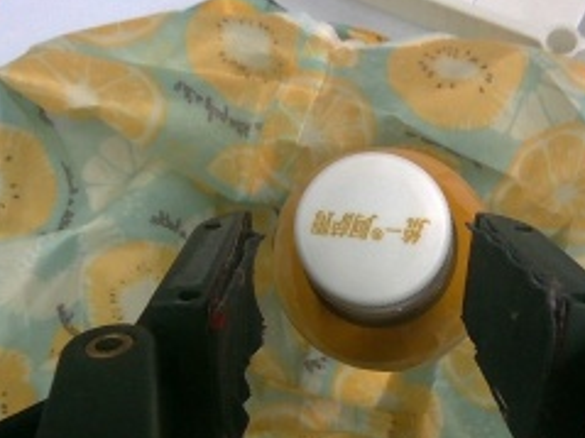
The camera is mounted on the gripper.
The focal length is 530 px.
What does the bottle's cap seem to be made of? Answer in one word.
Plastic
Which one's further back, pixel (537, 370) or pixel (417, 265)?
pixel (417, 265)
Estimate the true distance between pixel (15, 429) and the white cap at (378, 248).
6.3 cm
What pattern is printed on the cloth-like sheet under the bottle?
Yellow-orange fruit slices on pale green
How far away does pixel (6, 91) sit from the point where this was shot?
17.5 cm
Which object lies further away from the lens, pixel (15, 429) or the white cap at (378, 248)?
the white cap at (378, 248)
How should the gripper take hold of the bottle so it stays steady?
Squeeze gently from both sides
